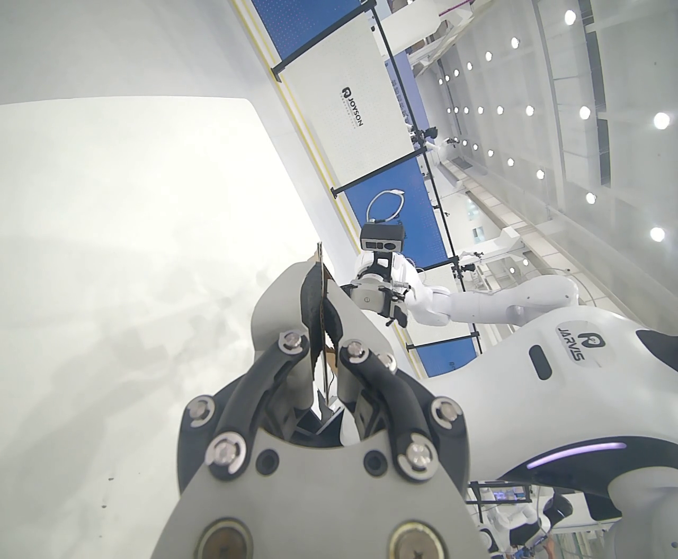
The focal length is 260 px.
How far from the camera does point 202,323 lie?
1.204 feet

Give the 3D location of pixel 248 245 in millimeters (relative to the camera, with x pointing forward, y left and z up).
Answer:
(517, 154, 78)

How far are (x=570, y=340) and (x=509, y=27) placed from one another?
6.61m

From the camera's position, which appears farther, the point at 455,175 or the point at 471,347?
the point at 455,175

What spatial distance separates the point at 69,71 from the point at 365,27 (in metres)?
2.57

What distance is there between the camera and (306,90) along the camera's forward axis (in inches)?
106.27

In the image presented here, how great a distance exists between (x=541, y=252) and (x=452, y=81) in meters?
4.49

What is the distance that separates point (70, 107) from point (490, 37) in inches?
285.10

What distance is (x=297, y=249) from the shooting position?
69.2 centimetres

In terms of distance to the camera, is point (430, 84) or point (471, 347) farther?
point (430, 84)

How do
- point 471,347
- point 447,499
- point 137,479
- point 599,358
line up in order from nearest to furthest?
1. point 447,499
2. point 137,479
3. point 599,358
4. point 471,347

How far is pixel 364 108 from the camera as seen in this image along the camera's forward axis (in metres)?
2.64

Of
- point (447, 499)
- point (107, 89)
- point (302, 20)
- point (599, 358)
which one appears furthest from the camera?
point (302, 20)

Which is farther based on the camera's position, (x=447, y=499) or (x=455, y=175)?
(x=455, y=175)

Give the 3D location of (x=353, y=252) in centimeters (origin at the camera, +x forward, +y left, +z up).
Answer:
(333.2, -37.9, 41.2)

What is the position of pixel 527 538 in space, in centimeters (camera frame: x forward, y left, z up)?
(184.2, -169.6, -211.1)

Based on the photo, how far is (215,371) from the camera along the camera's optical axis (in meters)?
0.36

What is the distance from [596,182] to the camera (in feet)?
12.72

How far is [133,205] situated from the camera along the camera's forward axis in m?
0.32

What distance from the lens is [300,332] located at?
0.309ft

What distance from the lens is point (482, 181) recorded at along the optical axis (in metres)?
6.32

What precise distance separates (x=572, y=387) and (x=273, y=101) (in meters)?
2.99

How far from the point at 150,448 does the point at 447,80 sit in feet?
26.56
